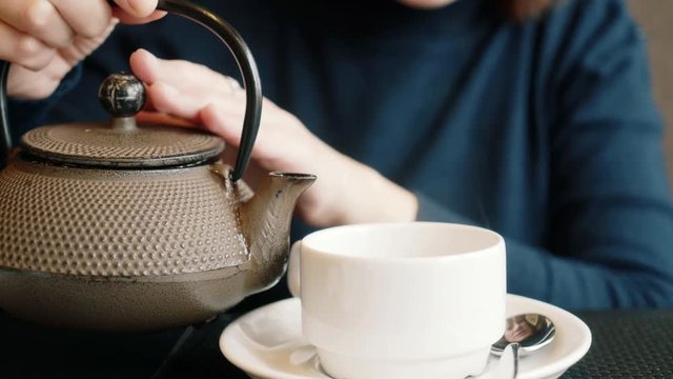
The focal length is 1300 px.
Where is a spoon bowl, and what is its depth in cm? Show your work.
Position in the image: (526, 334)
Edges: (491, 346), (553, 324)
Apparent size = √((553 − 491)² + (346 − 324)²) = 66 px
True size ≈ 2.7 cm
Distance = focal length × true size ÷ apparent size = 1300 × 2.7 ÷ 66 = 53.2 cm
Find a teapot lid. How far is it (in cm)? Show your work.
Position in the image: (122, 136)
Edges: (25, 134), (223, 142)
Apparent size = √((223 − 25)² + (142 − 134)²) = 198 px
True size ≈ 8.2 cm
Distance = focal length × true size ÷ apparent size = 1300 × 8.2 ÷ 198 = 53.8 cm
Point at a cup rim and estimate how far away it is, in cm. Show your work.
Position in the image: (407, 259)
Edges: (302, 242), (504, 244)
Apparent size = √((504 − 302)² + (244 − 242)²) = 202 px
True size ≈ 7.8 cm
Distance = focal length × true size ÷ apparent size = 1300 × 7.8 ÷ 202 = 50.2 cm
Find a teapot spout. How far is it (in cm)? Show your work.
Position in the image: (271, 225)
Edges: (256, 292), (284, 173)
Apparent size = √((284 − 256)² + (292 − 173)²) = 122 px
True size ≈ 5.1 cm
Distance = focal length × true size ÷ apparent size = 1300 × 5.1 ÷ 122 = 54.3 cm
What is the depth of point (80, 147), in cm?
52.4
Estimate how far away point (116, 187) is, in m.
0.517
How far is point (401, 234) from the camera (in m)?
0.544
